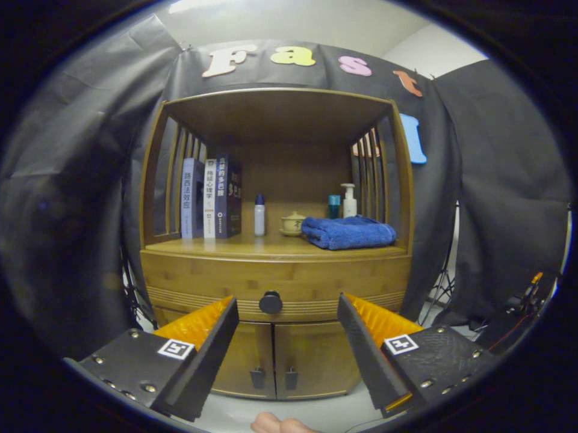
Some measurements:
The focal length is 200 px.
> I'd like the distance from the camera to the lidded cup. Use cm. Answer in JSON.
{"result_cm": 56.1}
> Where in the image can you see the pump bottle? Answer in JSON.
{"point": [349, 199]}
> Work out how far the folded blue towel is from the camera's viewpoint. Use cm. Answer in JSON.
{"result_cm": 35.8}
